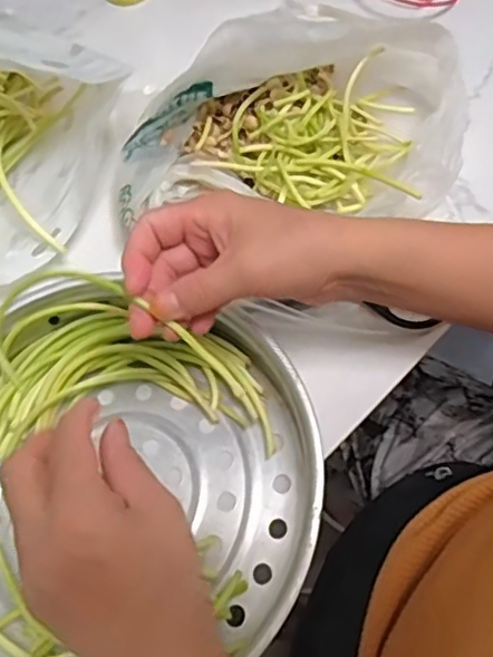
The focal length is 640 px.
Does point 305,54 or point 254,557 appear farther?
point 305,54

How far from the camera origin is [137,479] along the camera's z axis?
0.320 m

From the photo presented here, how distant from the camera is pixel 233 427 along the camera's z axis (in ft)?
1.483

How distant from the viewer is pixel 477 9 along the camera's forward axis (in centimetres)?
79.7

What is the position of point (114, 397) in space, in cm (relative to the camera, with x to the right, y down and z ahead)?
(-9.3, 4.7, 47.5)

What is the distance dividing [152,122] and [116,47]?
212 millimetres

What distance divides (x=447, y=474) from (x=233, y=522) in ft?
0.523

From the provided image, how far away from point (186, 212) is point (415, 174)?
0.232 meters

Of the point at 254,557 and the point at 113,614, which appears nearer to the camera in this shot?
the point at 113,614

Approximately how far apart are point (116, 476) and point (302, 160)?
0.949 feet

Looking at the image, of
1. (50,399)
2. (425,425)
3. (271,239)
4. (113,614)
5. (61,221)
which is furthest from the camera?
(425,425)

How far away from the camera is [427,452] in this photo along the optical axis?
58.7 centimetres

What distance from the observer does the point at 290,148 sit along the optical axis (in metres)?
0.503

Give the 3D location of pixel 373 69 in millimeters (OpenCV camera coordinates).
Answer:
(111, -228, 532)

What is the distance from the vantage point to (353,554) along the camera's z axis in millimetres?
484

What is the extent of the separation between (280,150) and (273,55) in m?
0.074

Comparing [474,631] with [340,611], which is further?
[340,611]

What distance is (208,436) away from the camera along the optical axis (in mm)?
454

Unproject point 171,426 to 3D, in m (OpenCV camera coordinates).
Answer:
(-0.051, 0.066, 0.460)

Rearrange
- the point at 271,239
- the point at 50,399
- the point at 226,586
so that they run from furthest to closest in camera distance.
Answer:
the point at 50,399 > the point at 226,586 > the point at 271,239

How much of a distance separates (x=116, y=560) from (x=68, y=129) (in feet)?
1.238

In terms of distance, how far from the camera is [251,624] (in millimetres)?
405

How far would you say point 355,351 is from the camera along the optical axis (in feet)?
1.517
